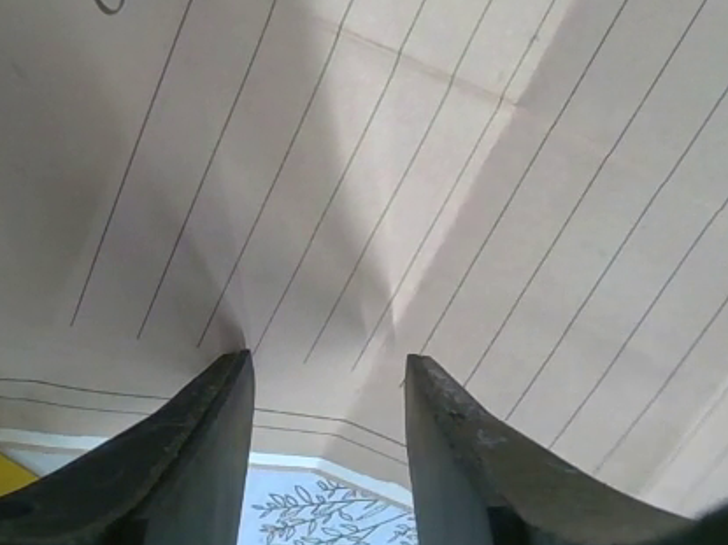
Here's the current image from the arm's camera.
1. What depth does the camera see the surface at 335,286 at? (Unit: cm)
14.7
2. The surface at 627,512 — depth? (Unit: cm)
7.5
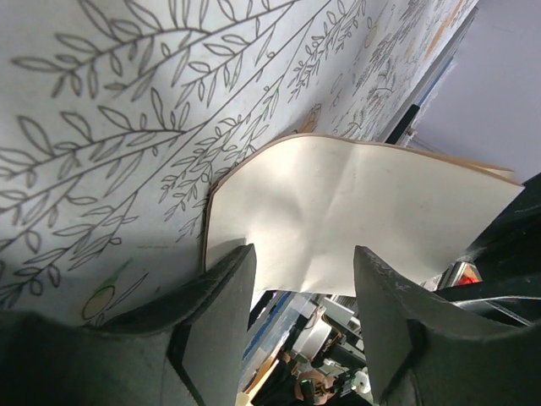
3. What depth does the camera see the surface at 487,97 at? (Unit: cm)
59.3
4. The surface at 133,218 — depth? (Unit: cm)
7.6
